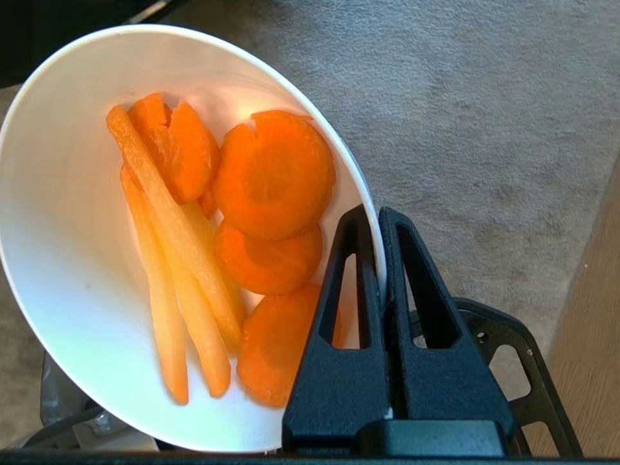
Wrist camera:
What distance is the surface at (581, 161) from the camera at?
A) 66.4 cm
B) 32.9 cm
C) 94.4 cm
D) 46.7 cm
A) 66.4 cm
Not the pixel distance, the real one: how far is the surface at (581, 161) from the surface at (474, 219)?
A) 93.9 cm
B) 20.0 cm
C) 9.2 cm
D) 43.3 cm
B) 20.0 cm
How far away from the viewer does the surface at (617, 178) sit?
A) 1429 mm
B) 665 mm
B) 665 mm
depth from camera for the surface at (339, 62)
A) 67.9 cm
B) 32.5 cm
A) 67.9 cm
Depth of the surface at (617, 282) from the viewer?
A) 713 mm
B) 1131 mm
A) 713 mm
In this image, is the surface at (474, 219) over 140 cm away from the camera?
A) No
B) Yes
A) No
